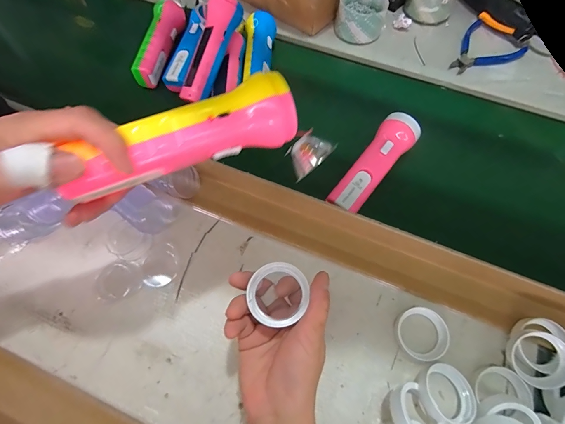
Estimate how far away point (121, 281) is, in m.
0.37
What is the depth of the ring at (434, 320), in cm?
33.9
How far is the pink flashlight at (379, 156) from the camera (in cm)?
41.8
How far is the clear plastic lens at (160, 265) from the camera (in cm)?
37.4
